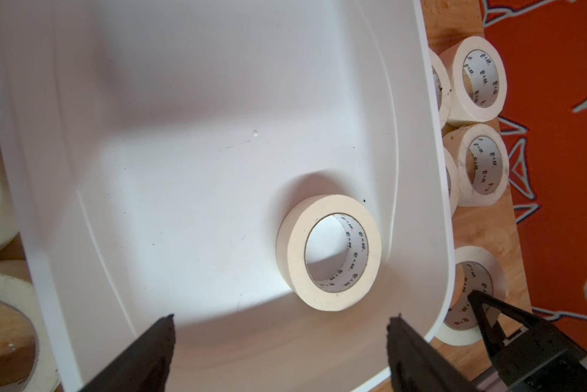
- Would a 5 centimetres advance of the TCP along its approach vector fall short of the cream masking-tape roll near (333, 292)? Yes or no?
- Yes
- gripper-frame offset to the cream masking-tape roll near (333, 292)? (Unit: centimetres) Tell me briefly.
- Move 6.1 centimetres right, 11.3 centimetres down and 11.9 centimetres forward.
